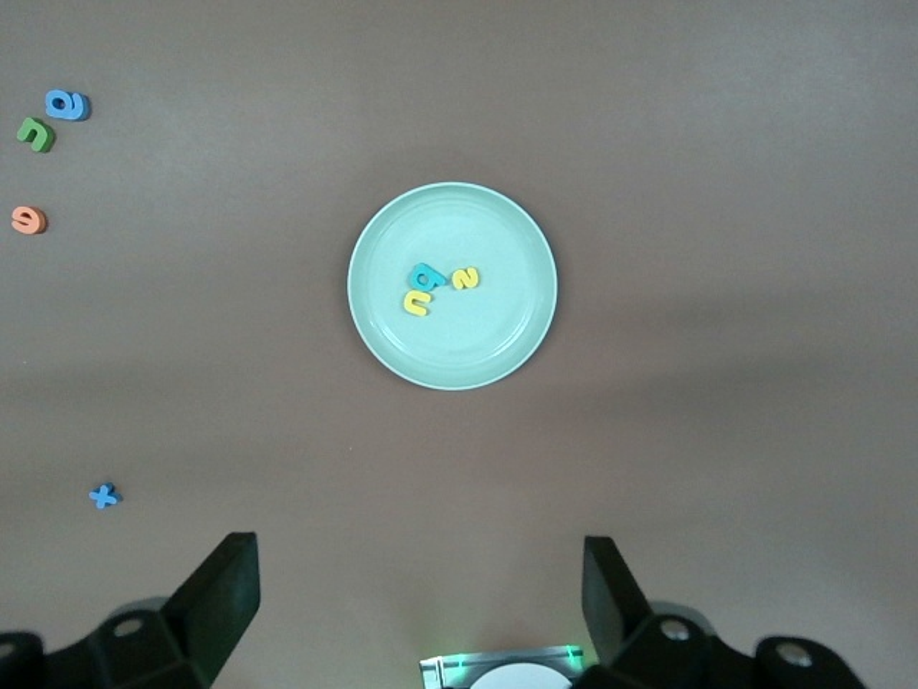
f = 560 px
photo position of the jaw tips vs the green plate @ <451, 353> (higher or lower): lower
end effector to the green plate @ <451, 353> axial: 40.2 cm
